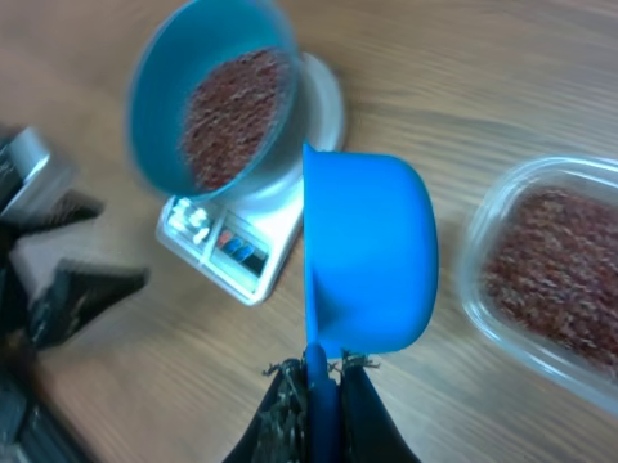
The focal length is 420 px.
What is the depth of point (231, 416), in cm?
39.3
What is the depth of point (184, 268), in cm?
44.3
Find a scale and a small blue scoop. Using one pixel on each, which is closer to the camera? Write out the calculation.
Scale: pixel (231, 236), depth ≈ 39.6 cm
Small blue scoop: pixel (371, 243), depth ≈ 9.9 cm
Depths: 9.9 < 39.6
Answer: small blue scoop
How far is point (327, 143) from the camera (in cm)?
35.7
